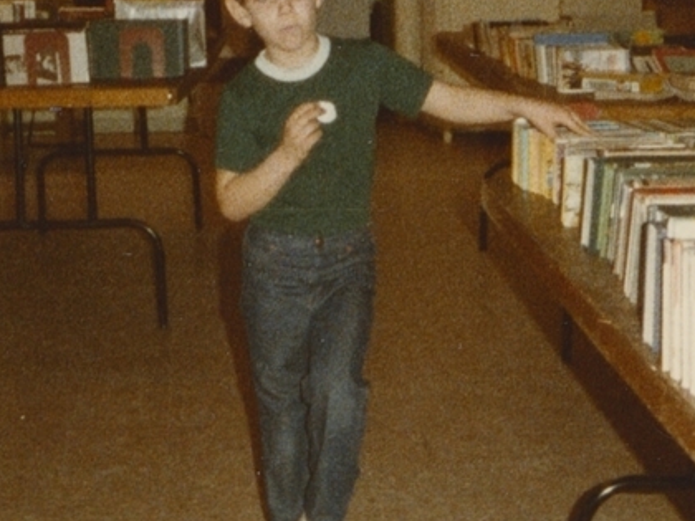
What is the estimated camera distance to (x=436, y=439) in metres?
3.10

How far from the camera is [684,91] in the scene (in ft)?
11.4

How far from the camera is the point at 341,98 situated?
2.19 metres

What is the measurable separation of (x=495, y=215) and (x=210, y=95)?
4.57m

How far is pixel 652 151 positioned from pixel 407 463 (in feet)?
3.34

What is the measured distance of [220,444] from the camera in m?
3.12

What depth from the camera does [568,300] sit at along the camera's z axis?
211cm

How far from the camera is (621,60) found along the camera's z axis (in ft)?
12.6

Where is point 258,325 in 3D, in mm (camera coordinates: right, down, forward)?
(-145, 106, 2258)

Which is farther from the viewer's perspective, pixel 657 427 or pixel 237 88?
pixel 657 427

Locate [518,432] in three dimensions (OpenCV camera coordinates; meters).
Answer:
(0.40, 0.40, 3.12)

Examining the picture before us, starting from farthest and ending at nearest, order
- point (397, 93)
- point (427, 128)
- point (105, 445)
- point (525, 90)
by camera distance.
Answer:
point (427, 128) → point (525, 90) → point (105, 445) → point (397, 93)

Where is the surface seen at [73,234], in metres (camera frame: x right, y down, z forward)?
(-1.04, -0.10, 5.24)

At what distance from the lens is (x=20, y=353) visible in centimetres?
382

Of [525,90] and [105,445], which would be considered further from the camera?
[525,90]

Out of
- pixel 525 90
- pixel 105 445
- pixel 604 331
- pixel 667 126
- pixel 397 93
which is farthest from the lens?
pixel 525 90

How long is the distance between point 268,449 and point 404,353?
4.58 feet

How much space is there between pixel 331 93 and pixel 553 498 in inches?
41.8

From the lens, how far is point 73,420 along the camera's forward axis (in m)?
3.29

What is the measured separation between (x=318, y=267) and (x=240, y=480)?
860 mm

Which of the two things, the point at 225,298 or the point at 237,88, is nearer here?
the point at 237,88

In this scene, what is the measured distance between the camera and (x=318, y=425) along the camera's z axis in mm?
2269

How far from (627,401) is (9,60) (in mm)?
1970
